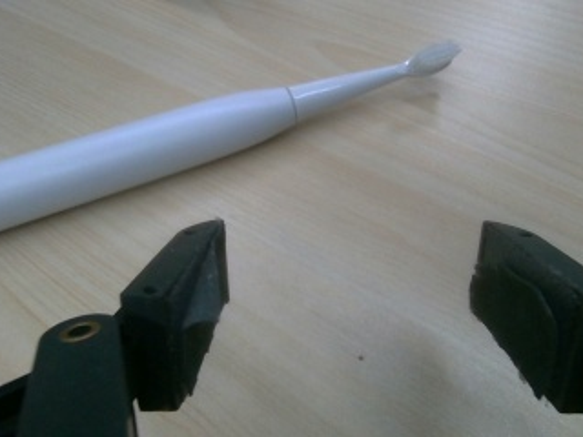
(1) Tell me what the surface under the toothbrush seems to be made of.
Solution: Light wood or wood laminate
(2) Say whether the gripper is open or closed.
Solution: The gripper is open.
(3) I need to know: is the toothbrush at pixel <139, 152> over 0.1 m from the camera? Reply YES or NO.
Solution: YES
(4) Tell which is farther away: the spot at <387, 182> or the spot at <540, 275>. Answer in a sentence.
Solution: Comparing the spot at <540, 275> and the spot at <387, 182>, the more distant object is the spot at <387, 182>.
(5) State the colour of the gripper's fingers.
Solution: The gripper's fingers are black.
(6) From the camera's point of view, is the spot at <438, 310> or the spot at <538, 372> farther away? Answer in a sentence.
Solution: Measured from the camera, the farther of the spot at <538, 372> and the spot at <438, 310> is the spot at <438, 310>.
